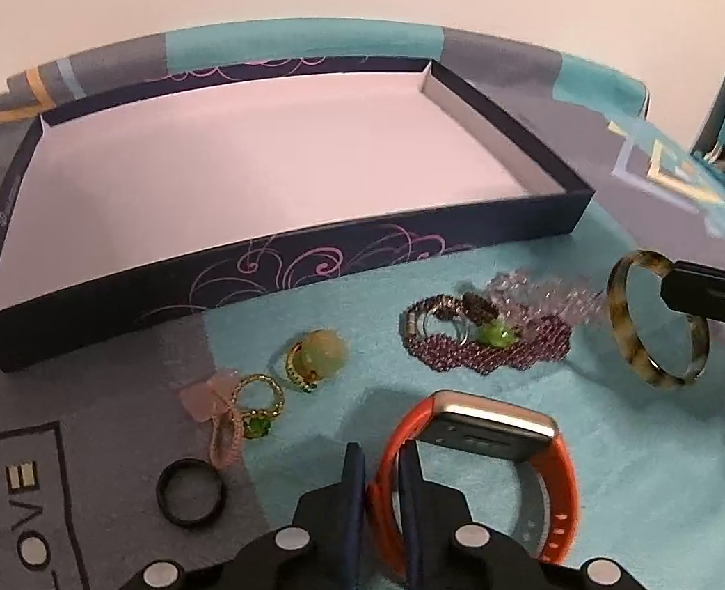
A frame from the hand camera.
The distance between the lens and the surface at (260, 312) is 16.1 cm.
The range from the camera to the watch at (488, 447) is 12.8 cm.
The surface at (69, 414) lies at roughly 12.1 cm from the camera.
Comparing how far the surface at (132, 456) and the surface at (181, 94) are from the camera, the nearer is the surface at (132, 456).
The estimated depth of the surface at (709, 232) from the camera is 27.8 cm.
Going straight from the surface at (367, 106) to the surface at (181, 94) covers 13.0 cm.
